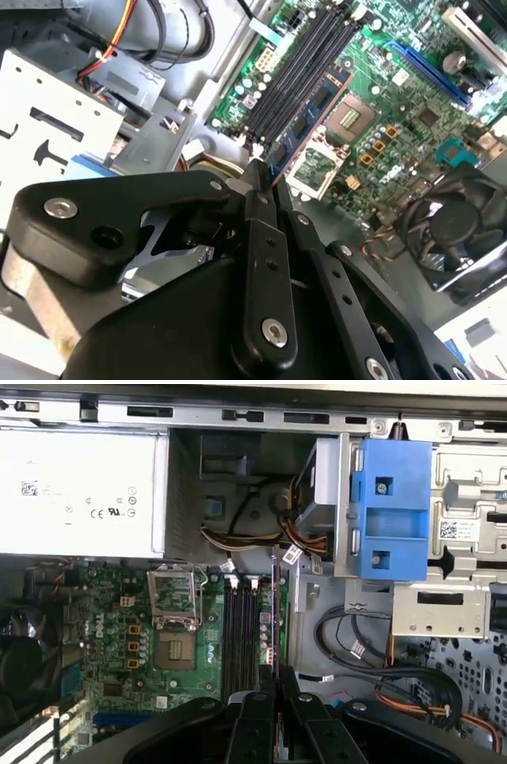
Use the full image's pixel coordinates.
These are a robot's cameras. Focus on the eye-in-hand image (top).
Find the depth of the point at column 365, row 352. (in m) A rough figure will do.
Somewhere near 0.07 m.
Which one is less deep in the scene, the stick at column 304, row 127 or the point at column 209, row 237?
The point at column 209, row 237 is the nearer one.
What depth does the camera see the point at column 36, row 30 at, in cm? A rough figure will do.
Roughly 21 cm from the viewpoint.
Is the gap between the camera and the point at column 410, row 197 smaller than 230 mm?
no
